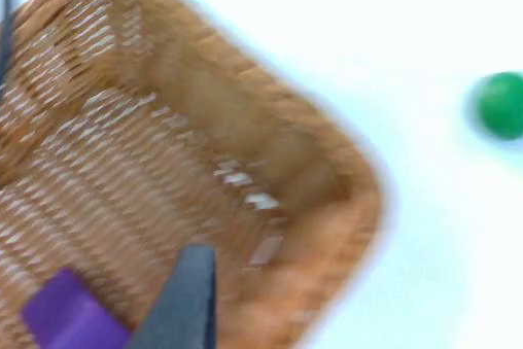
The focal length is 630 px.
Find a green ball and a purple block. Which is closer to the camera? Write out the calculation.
Green ball: pixel (506, 101), depth ≈ 39.3 cm
Purple block: pixel (64, 317), depth ≈ 35.4 cm
Depths: 35.4 < 39.3
Closer: purple block
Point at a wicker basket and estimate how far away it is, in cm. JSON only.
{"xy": [141, 140], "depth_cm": 41.4}
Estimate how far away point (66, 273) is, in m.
0.37
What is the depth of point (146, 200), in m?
0.40
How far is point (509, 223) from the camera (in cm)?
39.6
